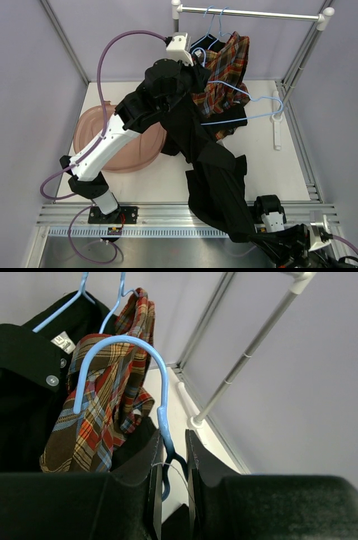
(1) Looking at this photo, what's the depth of the spot at pixel (79, 455)?
1. 48.6 centimeters
2. 22.9 centimeters
3. 220.1 centimeters
4. 103.5 centimeters
Solution: 2.
(2) Say whether the spot at pixel (134, 280) sits closer to the lens than the spot at pixel (155, 402) does.
1. No
2. Yes
Solution: 2.
(3) Which is farther from the spot the photo was taken from, the spot at pixel (40, 360) or the spot at pixel (189, 298)?
1. the spot at pixel (40, 360)
2. the spot at pixel (189, 298)
Solution: 2.
